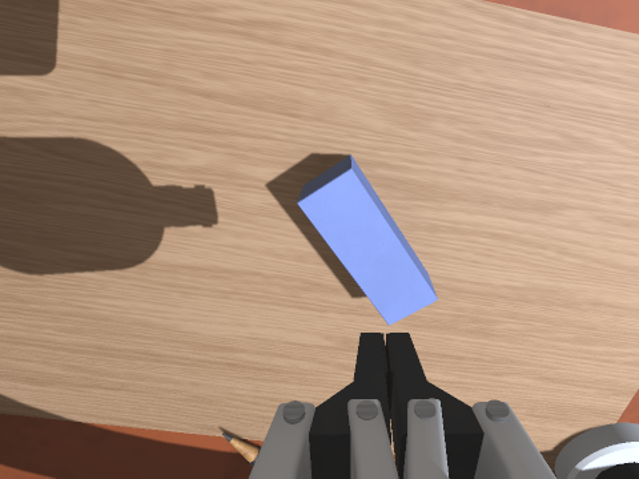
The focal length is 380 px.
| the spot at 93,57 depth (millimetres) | 204 |
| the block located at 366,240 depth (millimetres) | 199 |
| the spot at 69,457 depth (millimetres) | 338 |
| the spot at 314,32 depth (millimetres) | 189 |
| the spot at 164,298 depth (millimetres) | 263 |
